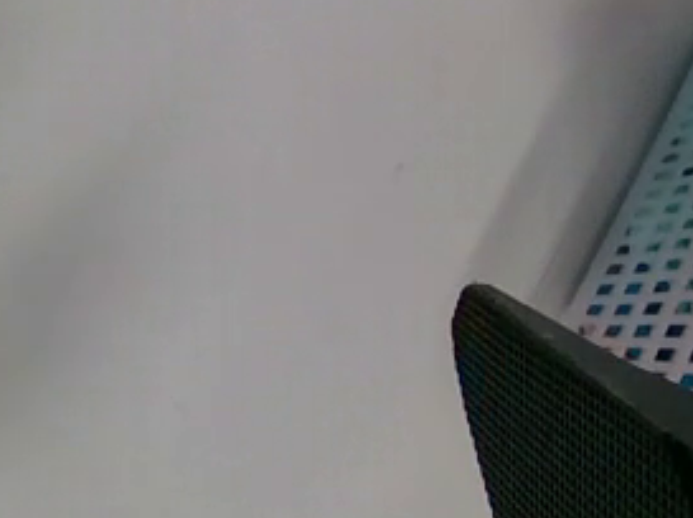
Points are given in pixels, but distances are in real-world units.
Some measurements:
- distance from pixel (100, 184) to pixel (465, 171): 164 millimetres
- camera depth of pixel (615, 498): 103 millimetres
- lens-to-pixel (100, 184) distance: 277 millimetres
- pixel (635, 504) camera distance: 99 millimetres
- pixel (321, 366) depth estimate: 347 millimetres
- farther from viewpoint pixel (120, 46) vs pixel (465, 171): pixel (465, 171)
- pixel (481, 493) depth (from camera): 416 millimetres
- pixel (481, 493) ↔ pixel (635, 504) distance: 325 millimetres
